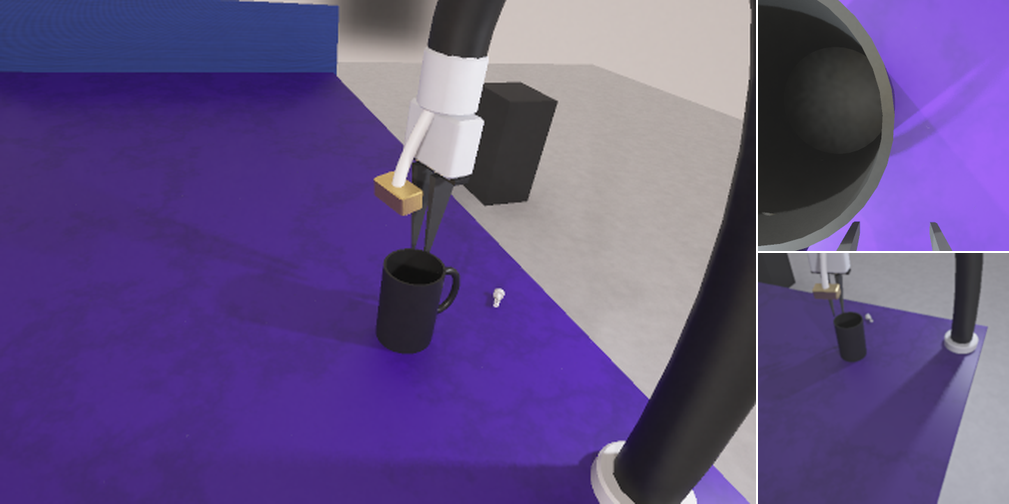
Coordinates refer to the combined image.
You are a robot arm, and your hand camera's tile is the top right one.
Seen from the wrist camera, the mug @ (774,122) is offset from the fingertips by 7.0 cm to the left.
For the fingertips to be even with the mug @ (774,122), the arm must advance 6.7 cm.
